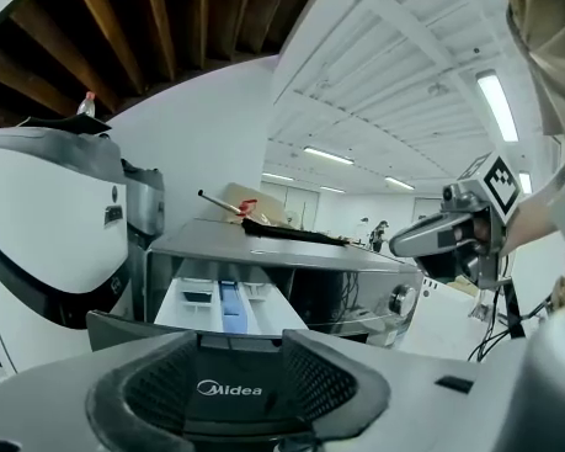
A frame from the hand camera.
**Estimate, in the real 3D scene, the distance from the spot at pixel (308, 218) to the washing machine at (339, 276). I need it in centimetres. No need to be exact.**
514 cm

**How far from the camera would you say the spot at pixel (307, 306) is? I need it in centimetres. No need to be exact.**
27 cm

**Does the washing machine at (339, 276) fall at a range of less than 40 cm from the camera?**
Yes

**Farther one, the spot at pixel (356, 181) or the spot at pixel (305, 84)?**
The spot at pixel (356, 181)

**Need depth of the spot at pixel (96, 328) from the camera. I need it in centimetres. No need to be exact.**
7 cm

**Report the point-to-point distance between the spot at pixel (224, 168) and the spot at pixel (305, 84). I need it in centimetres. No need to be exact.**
160 cm

